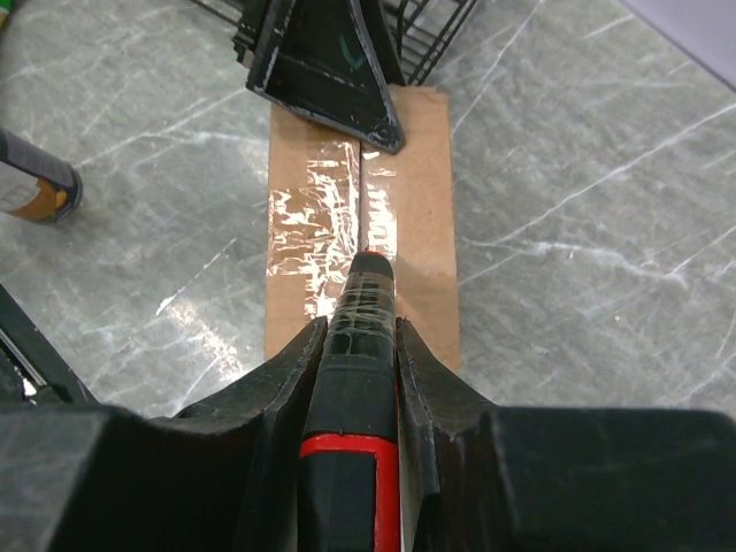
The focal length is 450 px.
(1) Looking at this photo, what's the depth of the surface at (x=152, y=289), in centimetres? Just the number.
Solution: 46.9
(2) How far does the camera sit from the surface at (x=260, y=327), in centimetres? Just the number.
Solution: 45.9
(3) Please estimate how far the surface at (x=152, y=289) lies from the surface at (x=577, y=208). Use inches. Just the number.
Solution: 17.8
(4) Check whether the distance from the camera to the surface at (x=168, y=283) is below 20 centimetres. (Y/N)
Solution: N.
